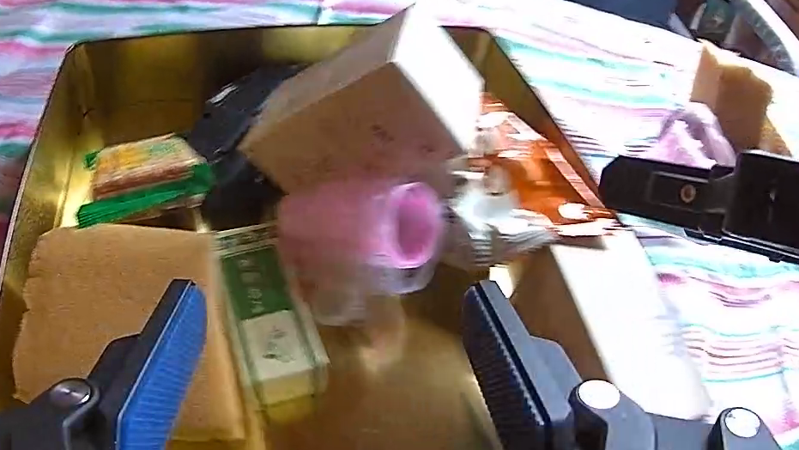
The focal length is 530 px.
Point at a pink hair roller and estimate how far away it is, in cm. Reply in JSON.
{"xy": [379, 224], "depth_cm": 19.5}
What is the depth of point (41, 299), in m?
0.162
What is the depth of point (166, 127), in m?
0.314
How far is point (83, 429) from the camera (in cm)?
6.9
